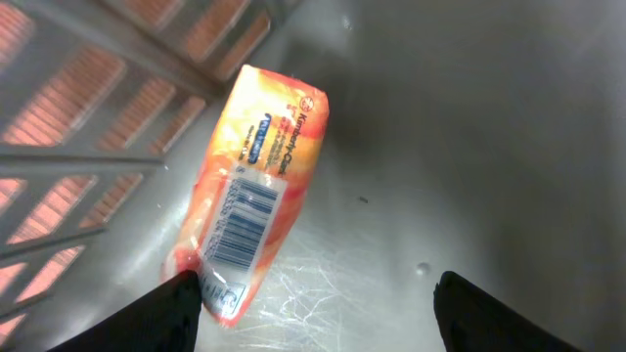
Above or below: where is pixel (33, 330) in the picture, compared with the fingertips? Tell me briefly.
Pixel (33, 330) appears below the fingertips in the picture.
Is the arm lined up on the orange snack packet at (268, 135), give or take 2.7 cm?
no
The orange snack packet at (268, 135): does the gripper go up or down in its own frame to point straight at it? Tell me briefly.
Move up.
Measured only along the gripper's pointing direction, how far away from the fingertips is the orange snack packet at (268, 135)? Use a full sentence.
The orange snack packet at (268, 135) lies ahead of the gripper tips, along the gripper axis, by 11 mm.
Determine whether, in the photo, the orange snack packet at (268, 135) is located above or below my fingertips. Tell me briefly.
In the photo, the orange snack packet at (268, 135) is above the fingertips.
